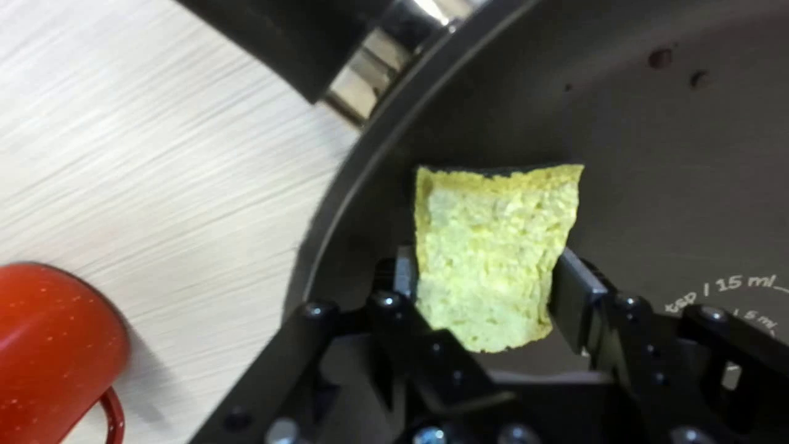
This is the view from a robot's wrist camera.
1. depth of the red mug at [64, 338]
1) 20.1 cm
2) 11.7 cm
1) 20.1 cm
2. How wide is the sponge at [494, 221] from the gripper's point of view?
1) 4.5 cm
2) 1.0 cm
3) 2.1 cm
1) 4.5 cm
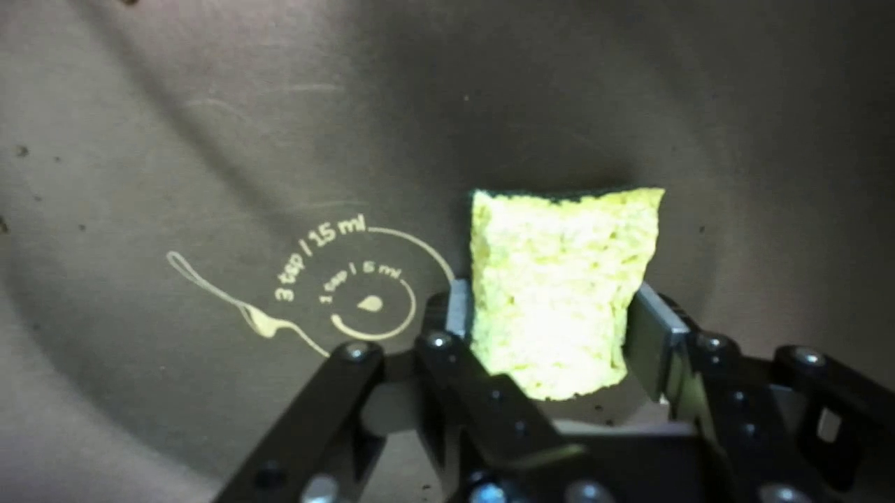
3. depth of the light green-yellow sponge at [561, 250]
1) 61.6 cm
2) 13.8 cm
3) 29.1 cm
2) 13.8 cm
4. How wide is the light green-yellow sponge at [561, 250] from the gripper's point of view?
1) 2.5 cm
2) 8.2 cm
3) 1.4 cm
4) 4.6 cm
4) 4.6 cm
